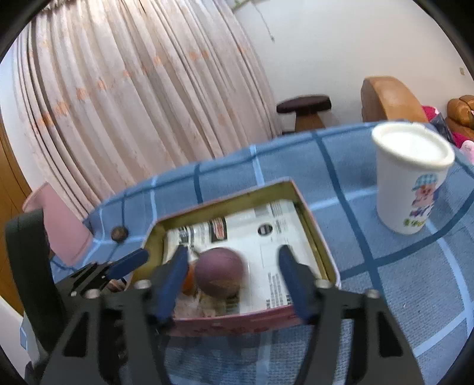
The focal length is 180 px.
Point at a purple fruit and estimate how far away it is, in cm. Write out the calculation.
Position in the image: (219, 269)
Opposite edges: (195, 264), (242, 279)
Apparent size = √((242 − 195)² + (279 − 264)²) = 49 px
Physical size ≈ 4.4 cm
Depth = focal length × physical size / apparent size = 180 × 4.4 / 49 = 16.2 cm
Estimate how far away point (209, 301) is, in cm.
16.7
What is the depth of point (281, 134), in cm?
235.8
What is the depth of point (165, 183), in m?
0.331
